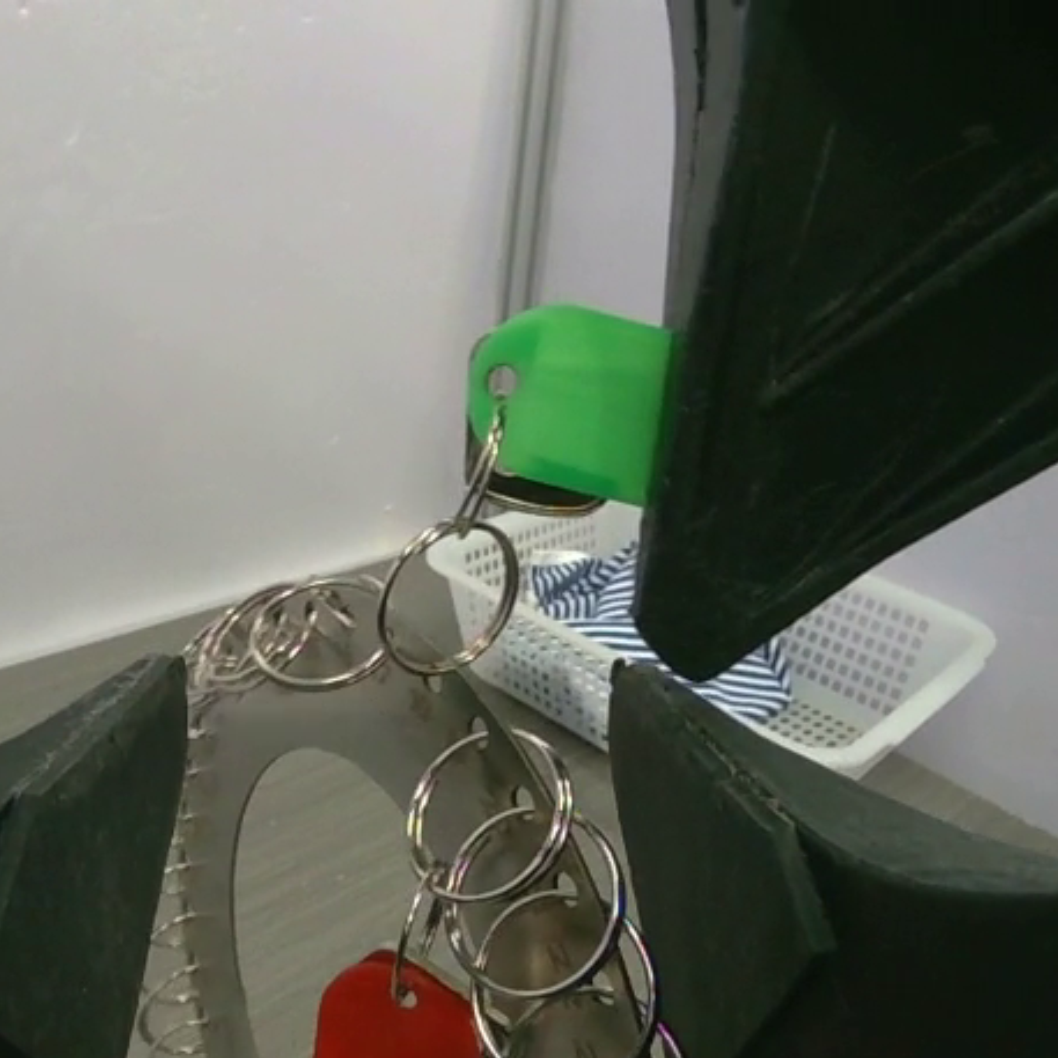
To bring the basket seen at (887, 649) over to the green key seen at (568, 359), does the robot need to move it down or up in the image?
Up.
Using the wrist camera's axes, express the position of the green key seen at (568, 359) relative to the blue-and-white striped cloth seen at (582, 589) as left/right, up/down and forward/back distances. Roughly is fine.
12 cm to the left, 5 cm up, 72 cm back.
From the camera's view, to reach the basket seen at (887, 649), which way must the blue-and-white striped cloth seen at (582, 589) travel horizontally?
Right.
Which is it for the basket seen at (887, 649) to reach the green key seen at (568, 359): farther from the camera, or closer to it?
Closer.
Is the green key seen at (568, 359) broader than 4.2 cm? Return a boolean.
False
